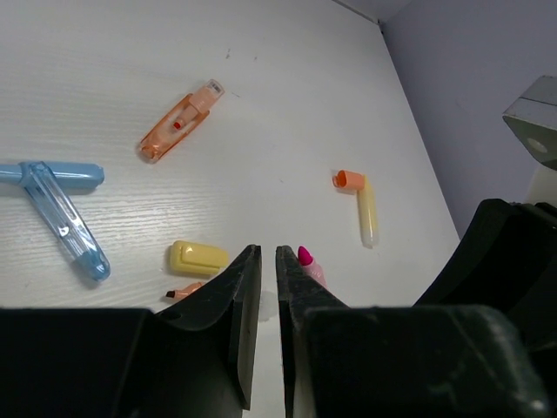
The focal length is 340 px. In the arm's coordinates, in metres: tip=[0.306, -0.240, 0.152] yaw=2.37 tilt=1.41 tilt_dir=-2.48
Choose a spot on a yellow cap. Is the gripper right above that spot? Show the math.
Yellow cap: at (190, 257)
Spot straight below the gripper: (150, 305)
Gap right in the image ≈ 0.020 m
Gap up in the image ≈ 0.036 m
Image right, in the arm's axes = (cos(yaw), sin(yaw)) = (cos(2.37), sin(2.37)) = (-0.717, 0.697)
Image up, in the arm's axes = (-sin(yaw), cos(yaw)) = (-0.697, -0.717)
Move = gap right · image right + gap up · image up = 0.020 · (-0.717, 0.697) + 0.036 · (-0.697, -0.717) = (-0.039, -0.012) m
Target = tip + move = (0.306, -0.240) + (-0.039, -0.012) = (0.267, -0.252) m
Length of the move = √((-0.039)² + (-0.012)²) = 0.041 m
Lined up (within 0.02 m)? 0.041 ≥ 0.02, so no
